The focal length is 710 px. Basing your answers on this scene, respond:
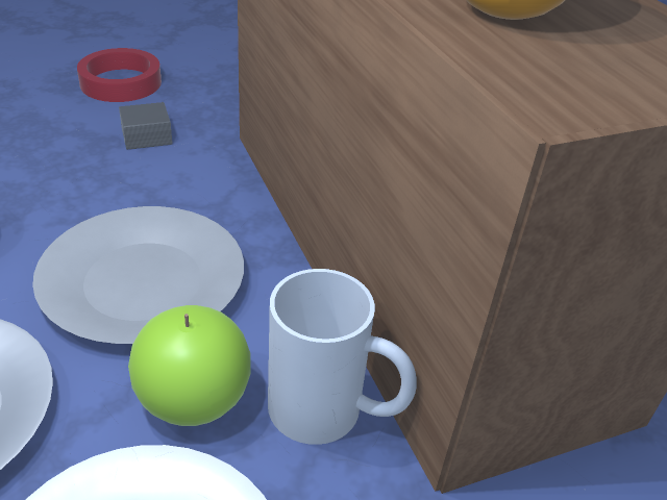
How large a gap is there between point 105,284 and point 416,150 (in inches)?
12.53

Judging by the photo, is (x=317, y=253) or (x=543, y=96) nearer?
(x=543, y=96)

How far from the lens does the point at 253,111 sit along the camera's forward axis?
0.721 m

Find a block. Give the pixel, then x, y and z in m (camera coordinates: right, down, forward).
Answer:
(145, 125), at (-0.201, -0.133, 0.753)

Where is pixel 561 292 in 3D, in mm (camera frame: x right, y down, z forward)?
(119, 22, 375)

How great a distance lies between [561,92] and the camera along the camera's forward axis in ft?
1.119

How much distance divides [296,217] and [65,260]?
20.6 centimetres

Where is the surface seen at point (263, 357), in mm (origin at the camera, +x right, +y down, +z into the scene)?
(-55, 84, 553)

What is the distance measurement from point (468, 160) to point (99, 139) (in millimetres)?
538

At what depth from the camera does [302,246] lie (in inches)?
25.61

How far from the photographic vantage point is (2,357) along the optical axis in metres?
0.520

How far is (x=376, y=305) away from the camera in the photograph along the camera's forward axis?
50.9 cm

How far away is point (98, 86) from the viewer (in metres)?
0.832

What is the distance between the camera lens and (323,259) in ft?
1.973

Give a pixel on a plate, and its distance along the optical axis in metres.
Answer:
(134, 271), 0.612 metres

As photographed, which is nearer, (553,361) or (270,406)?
(553,361)

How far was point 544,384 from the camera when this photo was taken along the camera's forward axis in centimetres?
43.2

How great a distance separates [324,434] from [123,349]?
17.6 centimetres

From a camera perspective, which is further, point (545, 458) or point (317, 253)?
point (317, 253)

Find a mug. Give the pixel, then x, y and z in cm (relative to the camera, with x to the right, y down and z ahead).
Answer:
[325, 368], at (-0.5, 7.4, 44.4)
